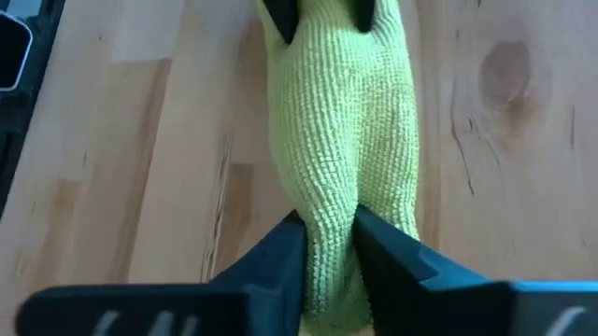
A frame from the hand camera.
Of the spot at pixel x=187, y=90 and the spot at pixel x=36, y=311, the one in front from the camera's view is the spot at pixel x=36, y=311.
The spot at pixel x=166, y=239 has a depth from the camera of 11.7 cm.
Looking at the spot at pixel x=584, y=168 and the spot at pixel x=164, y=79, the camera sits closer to the spot at pixel x=584, y=168.
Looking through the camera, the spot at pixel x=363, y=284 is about 9.1 cm away.
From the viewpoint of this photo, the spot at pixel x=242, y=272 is 6.1 cm away.
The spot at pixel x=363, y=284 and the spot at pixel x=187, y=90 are 10.3 cm apart.
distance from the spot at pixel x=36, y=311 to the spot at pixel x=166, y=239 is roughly 8.7 cm
